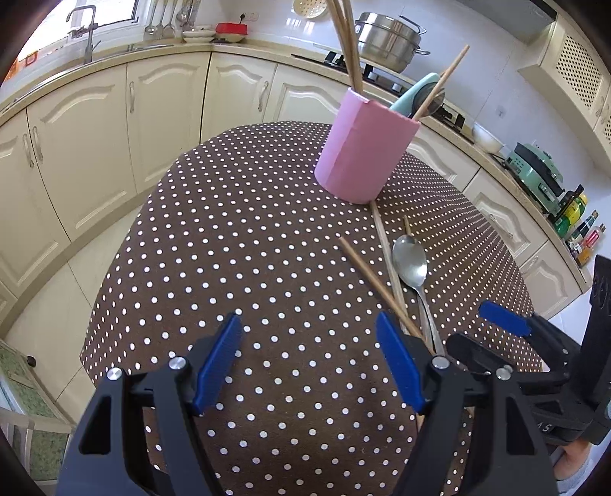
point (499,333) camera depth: 19.3 cm
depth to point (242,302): 14.2 cm
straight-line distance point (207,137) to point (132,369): 126.6 cm
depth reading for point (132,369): 9.3 cm
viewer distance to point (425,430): 4.4 cm
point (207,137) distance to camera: 106.3 cm
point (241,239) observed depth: 17.3 cm
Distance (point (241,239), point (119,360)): 12.4 cm
